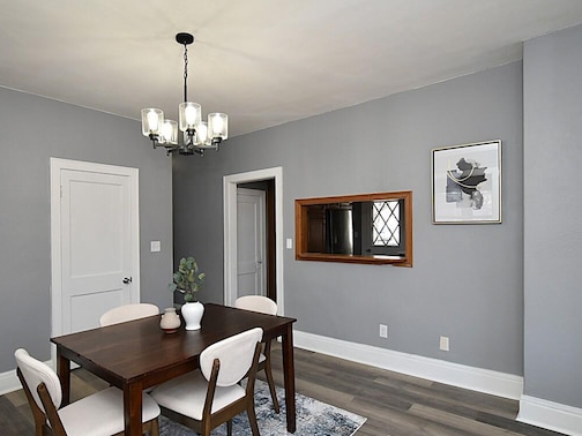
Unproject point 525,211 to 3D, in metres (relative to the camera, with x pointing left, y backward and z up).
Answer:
(-1.60, -2.63, 0.04)

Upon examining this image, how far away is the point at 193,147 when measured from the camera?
7.55 ft

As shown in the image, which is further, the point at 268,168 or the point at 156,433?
the point at 268,168

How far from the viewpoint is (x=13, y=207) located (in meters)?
2.97

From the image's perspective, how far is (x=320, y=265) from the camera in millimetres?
3991

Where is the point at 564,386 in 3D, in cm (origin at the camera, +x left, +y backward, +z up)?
(-176, -248, -110)

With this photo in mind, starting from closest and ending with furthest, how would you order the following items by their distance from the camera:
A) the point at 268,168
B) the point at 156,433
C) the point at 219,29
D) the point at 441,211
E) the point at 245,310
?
the point at 156,433
the point at 219,29
the point at 245,310
the point at 441,211
the point at 268,168

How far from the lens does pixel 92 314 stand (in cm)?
349

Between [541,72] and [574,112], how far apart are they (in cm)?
35

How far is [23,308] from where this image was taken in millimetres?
3006

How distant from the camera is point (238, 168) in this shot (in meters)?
4.68

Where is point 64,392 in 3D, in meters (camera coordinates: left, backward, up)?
(1.26, -1.88, -0.97)

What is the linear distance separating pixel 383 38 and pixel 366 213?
164cm

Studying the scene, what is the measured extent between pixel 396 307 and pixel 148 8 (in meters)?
3.06

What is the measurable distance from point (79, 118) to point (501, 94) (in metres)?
3.76

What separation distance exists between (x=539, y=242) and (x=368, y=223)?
55.2 inches

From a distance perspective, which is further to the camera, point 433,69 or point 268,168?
point 268,168

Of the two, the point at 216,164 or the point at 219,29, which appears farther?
the point at 216,164

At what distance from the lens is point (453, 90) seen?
3.24 metres

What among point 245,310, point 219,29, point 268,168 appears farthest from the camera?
point 268,168

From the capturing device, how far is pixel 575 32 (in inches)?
98.8

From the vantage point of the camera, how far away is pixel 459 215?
316 cm

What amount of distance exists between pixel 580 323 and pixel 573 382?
0.39 meters
